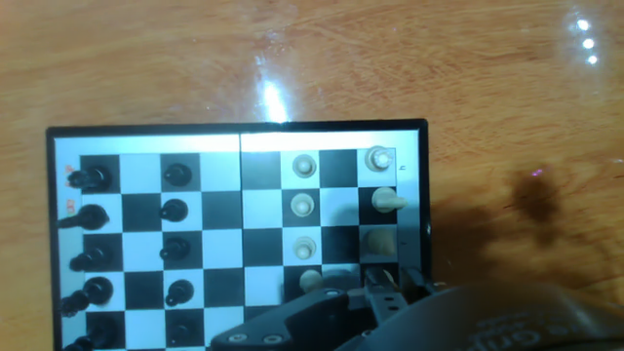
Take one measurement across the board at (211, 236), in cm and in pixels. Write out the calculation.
Real size ≈ 21.8 cm
Opposite edges: (51, 240), (427, 232)
Apparent size = √((427 - 51)² + (240 - 232)²) = 376 px
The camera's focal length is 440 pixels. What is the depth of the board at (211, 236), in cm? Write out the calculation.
Depth = focal length × real size / apparent size = 440 × 21.8 / 376 = 25.5 cm
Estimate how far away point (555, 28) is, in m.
0.28
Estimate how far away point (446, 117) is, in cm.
27.3
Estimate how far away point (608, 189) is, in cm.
27.8
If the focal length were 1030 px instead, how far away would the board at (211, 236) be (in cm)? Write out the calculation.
Depth = focal length × real size / apparent size = 1030 × 21.8 / 376 = 59.7 cm
